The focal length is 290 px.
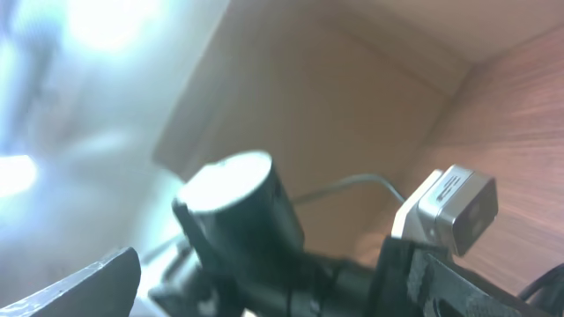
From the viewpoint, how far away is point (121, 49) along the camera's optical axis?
205.0 cm

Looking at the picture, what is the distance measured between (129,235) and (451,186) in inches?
94.77

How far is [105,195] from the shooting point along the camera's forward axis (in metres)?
2.167

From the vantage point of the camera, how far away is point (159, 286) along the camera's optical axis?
221 millimetres

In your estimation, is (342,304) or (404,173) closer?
(342,304)

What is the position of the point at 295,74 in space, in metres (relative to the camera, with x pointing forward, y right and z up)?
(0.896, 0.052, 0.262)

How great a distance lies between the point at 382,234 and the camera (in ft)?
2.461

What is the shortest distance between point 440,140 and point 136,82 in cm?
201.9

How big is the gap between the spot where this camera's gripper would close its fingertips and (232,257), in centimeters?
8.3

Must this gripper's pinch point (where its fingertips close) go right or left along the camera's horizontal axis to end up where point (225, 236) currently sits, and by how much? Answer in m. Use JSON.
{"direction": "left", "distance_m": 0.030}

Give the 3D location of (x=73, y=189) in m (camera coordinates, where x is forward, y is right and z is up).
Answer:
(2.201, -1.598, -0.248)

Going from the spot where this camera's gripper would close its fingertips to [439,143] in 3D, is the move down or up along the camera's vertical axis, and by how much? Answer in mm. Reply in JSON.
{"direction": "up", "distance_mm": 74}

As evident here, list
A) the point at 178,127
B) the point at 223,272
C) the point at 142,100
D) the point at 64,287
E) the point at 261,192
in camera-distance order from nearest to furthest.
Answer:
the point at 64,287
the point at 261,192
the point at 223,272
the point at 178,127
the point at 142,100

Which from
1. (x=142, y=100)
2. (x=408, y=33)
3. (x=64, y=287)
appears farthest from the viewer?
(x=142, y=100)

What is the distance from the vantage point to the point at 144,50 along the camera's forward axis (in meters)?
2.021

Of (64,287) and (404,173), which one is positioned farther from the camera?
(404,173)

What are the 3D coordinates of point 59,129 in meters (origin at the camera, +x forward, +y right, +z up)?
(2.171, -1.685, 0.216)

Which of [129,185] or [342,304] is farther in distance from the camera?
[129,185]

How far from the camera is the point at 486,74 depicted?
2.349 ft

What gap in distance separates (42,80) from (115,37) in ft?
1.904

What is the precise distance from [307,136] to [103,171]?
6.250 ft

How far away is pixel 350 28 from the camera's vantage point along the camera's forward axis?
0.862 m

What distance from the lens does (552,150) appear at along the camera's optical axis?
41.1 centimetres

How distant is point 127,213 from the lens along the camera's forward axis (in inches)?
84.56

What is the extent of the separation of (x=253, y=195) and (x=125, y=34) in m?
2.357

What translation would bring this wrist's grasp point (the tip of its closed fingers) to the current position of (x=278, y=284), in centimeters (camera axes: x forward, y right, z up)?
(8.6, 0.0, -4.6)

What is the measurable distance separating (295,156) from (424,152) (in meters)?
0.372
